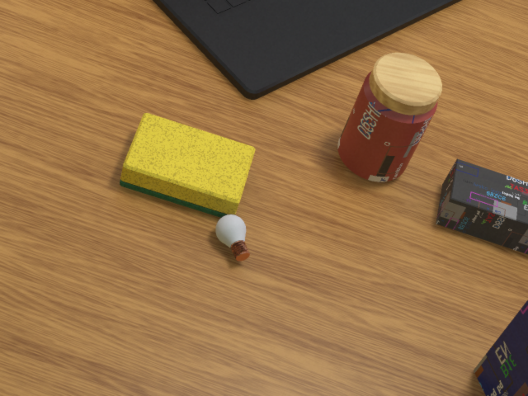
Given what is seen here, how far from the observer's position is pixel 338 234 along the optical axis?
89.8cm

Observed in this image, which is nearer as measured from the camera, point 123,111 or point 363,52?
point 123,111

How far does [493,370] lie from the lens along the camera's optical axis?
2.689 ft

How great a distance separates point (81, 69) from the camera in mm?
944

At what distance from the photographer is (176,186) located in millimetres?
862

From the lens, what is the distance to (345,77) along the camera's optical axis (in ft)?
3.319

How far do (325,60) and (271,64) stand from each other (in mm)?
55

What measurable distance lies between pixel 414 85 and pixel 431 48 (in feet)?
0.659

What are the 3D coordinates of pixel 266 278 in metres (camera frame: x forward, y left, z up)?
(0.856, -0.002, -0.063)

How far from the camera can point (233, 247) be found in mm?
849

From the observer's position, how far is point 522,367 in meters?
0.784

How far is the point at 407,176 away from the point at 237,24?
0.211m

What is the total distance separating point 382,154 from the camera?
2.976 ft

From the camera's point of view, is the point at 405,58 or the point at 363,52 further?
the point at 363,52

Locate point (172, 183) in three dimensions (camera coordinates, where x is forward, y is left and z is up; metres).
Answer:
(0.861, 0.072, 0.011)

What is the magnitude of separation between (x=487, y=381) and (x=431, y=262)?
0.381 ft
